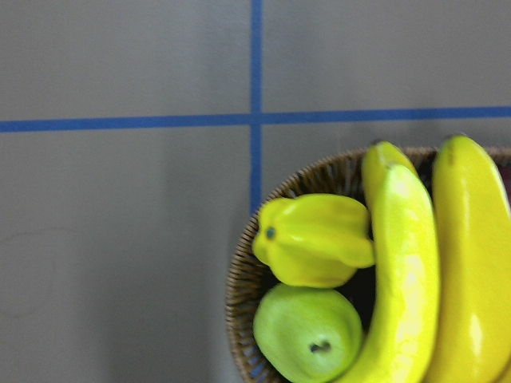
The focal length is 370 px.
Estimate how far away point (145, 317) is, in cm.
31.2
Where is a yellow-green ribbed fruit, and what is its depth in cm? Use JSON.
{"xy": [314, 240], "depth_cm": 22.9}
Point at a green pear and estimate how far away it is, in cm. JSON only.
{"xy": [308, 336], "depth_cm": 22.9}
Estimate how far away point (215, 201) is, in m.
0.320
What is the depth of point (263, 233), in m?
0.243
